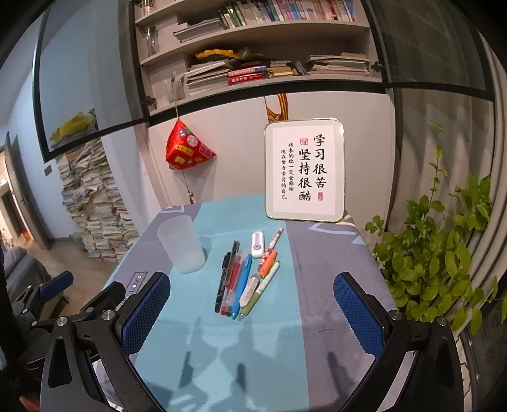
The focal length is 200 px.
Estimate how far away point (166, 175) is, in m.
0.825
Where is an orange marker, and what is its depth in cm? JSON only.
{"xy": [268, 262], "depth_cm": 34.5}
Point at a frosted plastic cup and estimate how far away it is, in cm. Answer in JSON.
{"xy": [182, 245], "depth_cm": 33.6}
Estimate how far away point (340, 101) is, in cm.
58.7
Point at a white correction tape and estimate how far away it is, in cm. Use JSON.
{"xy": [257, 243], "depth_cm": 39.3}
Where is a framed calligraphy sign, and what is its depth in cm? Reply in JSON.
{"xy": [304, 173], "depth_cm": 43.3}
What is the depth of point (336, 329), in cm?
21.6
